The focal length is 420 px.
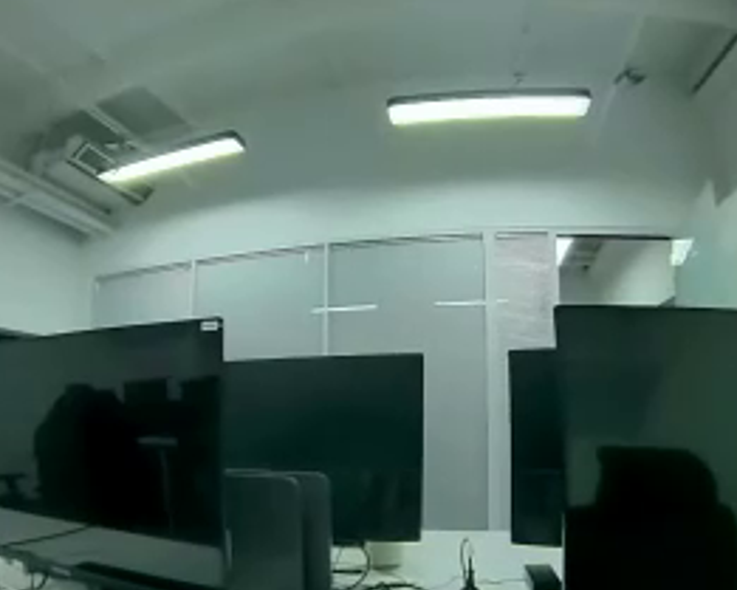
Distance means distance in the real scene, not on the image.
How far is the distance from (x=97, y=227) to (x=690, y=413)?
14.807 ft

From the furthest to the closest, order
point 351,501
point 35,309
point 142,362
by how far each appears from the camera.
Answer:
point 35,309 > point 351,501 > point 142,362

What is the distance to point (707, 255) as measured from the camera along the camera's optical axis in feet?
7.063

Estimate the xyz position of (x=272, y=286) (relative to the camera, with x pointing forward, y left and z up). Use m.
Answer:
(3.287, 0.729, 0.076)

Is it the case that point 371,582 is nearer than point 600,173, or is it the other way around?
point 371,582

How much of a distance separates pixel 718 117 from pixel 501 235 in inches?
74.86

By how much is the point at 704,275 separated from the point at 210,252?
11.633ft

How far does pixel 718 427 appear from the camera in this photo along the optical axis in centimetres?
36.4

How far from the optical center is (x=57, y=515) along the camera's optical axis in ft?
1.598

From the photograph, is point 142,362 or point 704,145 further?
point 704,145

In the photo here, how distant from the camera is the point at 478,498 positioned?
8.311 feet

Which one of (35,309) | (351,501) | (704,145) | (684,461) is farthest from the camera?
(35,309)

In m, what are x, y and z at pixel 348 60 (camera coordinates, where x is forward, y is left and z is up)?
(3.114, 0.154, 1.725)

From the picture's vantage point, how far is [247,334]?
322.5 centimetres

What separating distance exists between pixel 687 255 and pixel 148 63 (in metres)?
3.816

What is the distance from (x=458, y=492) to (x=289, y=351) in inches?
62.10

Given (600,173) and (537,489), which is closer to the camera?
(537,489)

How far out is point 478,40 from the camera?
9.337 ft

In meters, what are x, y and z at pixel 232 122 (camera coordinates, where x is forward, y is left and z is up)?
(3.795, 1.188, 1.556)

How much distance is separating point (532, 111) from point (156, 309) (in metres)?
3.157

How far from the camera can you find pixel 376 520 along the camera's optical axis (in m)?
0.715

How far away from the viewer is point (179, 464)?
0.456 metres

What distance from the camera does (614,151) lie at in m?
2.971
